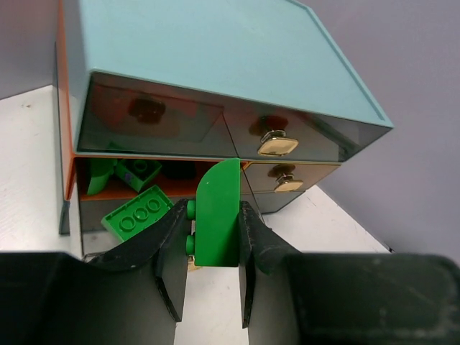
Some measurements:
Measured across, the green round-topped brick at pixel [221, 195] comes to 1.9 centimeters.
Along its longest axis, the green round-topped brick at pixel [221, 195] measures 4.4 centimeters.
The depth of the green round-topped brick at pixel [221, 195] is 12.4 centimeters.
